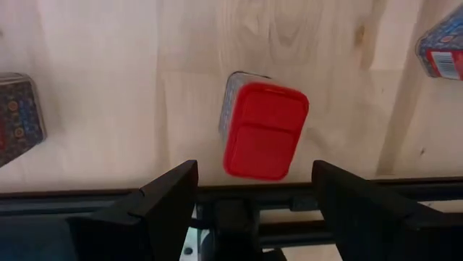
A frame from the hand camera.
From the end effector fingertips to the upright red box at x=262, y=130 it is 1.6 in.
